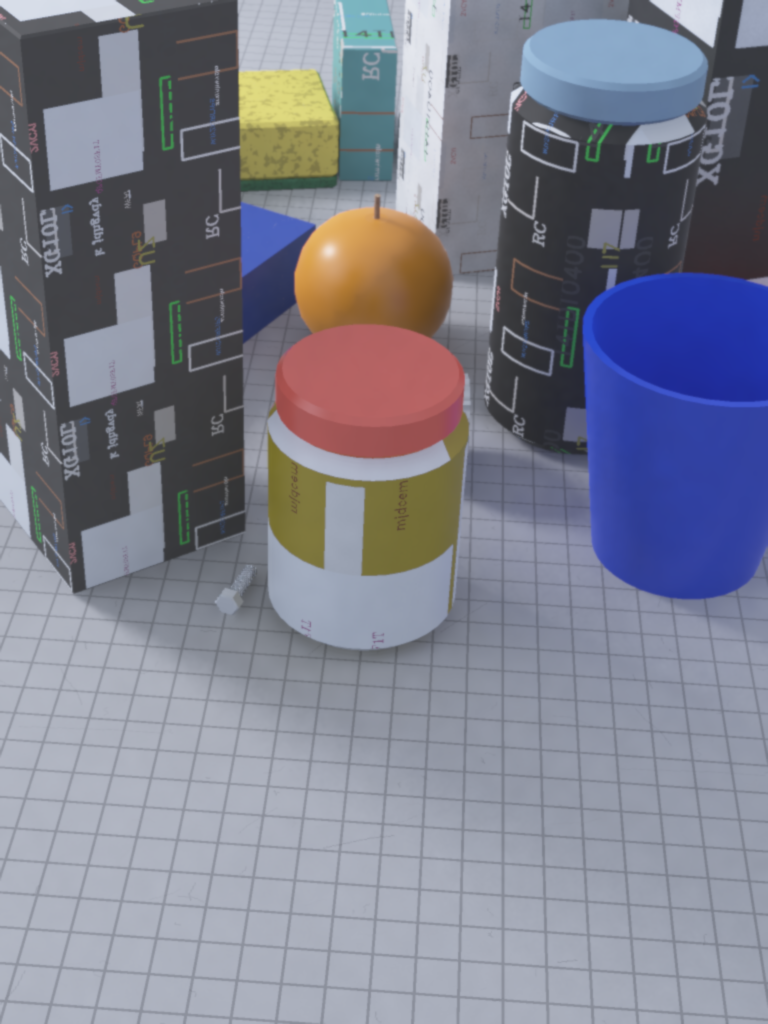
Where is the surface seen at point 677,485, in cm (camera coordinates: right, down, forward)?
(9.7, -0.9, 53.5)

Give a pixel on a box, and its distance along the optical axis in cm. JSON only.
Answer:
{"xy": [364, 88], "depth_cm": 80.5}

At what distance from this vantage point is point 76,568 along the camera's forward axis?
555 millimetres

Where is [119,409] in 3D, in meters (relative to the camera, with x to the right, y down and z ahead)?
(-0.086, -0.033, 0.529)

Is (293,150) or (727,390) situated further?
(293,150)

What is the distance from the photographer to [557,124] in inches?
22.20

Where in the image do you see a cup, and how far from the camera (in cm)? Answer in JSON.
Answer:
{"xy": [674, 446], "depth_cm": 52.5}

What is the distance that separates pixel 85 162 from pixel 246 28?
22.25 inches

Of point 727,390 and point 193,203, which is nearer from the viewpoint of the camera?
point 193,203

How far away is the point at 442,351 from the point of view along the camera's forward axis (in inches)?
20.42

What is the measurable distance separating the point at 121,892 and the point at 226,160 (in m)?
0.222

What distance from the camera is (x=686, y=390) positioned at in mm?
597

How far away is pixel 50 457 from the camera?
53.5 centimetres

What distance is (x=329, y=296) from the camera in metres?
0.657

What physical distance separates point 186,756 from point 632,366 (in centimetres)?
21.5

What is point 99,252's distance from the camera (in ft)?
1.618

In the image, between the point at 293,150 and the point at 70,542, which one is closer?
the point at 70,542

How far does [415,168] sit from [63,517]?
29.5 centimetres

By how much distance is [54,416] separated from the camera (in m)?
0.518
